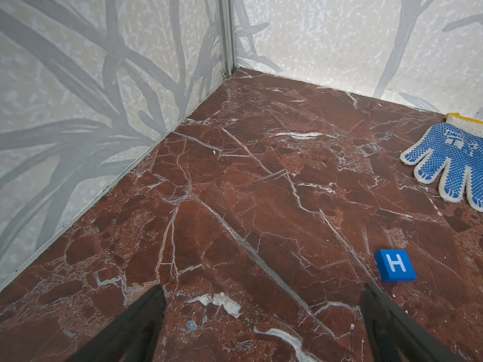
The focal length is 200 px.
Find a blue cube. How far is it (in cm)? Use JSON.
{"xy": [393, 261], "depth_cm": 22.5}
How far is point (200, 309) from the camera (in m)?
0.207
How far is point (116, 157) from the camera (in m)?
0.361
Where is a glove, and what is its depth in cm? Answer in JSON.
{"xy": [455, 146], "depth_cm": 35.3}
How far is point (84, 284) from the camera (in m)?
0.219
